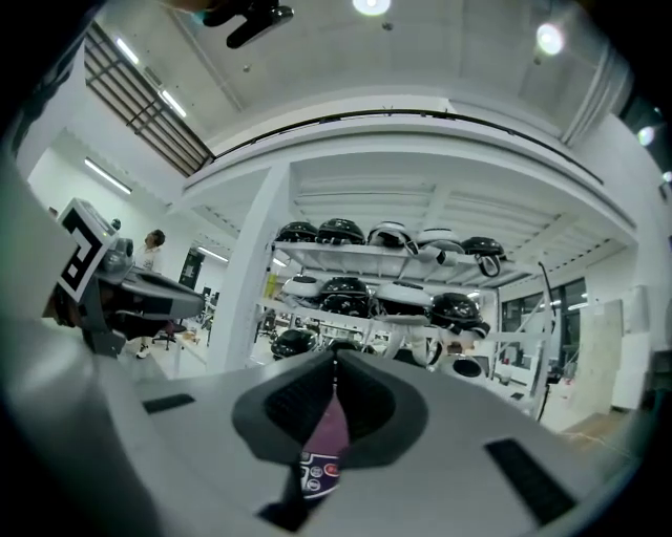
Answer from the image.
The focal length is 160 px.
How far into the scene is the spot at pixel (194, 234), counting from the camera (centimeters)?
~321 cm
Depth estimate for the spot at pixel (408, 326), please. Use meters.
~0.72 m
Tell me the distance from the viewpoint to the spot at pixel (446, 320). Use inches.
~28 in
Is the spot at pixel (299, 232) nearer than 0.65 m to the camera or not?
No
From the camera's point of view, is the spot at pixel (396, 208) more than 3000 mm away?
No
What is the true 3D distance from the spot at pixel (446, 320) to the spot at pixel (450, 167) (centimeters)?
~117 cm
